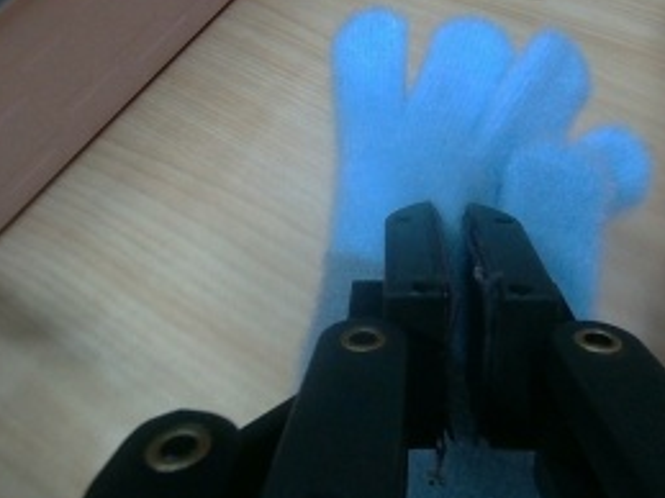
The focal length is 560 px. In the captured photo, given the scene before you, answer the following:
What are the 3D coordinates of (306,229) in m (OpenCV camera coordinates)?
(-0.009, -0.008, 0.219)

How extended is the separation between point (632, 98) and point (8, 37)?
0.771ft

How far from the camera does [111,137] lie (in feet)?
0.848

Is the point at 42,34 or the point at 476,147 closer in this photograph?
the point at 476,147

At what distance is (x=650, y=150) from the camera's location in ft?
0.667

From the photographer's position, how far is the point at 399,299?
7.4 centimetres

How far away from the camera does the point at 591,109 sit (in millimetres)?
217

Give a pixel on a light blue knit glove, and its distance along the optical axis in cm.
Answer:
[466,124], 12.3 cm

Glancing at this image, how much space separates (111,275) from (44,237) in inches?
1.49

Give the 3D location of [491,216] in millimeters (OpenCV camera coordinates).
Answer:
(28, -6, 95)

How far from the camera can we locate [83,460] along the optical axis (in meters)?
0.197

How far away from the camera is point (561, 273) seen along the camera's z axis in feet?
0.328

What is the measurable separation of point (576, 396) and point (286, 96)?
0.214m

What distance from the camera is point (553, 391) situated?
0.217ft

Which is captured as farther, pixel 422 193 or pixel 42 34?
pixel 42 34

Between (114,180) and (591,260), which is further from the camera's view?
(114,180)

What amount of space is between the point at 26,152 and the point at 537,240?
209 millimetres

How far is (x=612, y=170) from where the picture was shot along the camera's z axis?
116 mm
